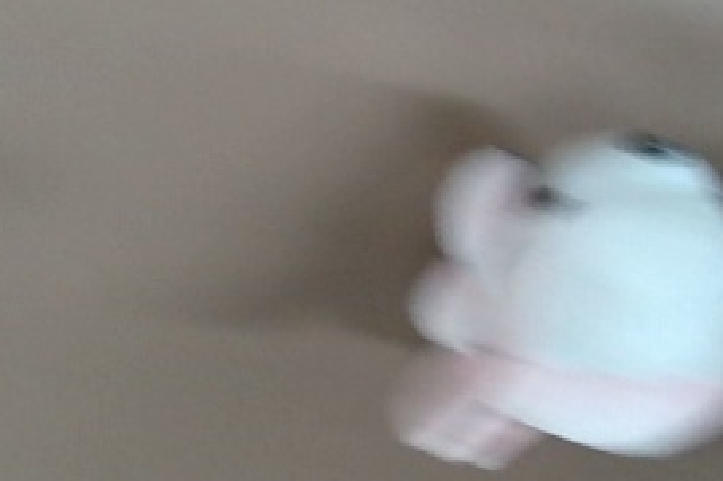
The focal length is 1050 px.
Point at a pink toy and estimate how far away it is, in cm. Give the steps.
Location: (606, 313)
Opposite edges: (619, 135), (640, 454)
Size in the image = √((640 − 619)² + (454 − 135)²) = 320 px
Actual size ≈ 11.0 cm
Distance from the camera = focal length × actual size / size in the image = 1050 × 11.0 / 320 = 36.1 cm
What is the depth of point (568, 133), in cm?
48.2
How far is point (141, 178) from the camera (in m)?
0.447
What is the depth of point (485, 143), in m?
0.474
